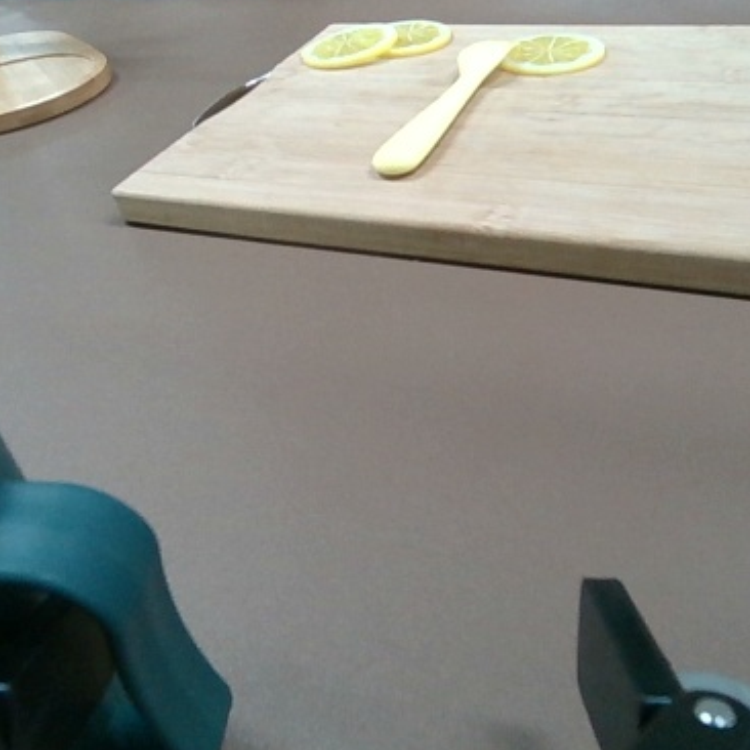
Prompt: How far away from the viewer does the board @ <726, 158> sit (cm)? No need to be exact. Say it as you would aloud.
Response: thirty-two centimetres

Prompt: Please tell me how far I should go up or down in the gripper's frame to center on the board @ <726, 158>. Measure in cm. No need to be exact. Say it as you would aloud.
Response: up by eleven centimetres

Prompt: Find the left/right offset of the board @ <726, 158> relative to the tips of the gripper. Measure in cm. No need to be exact. Say it as you would aloud.
Response: right by fourteen centimetres

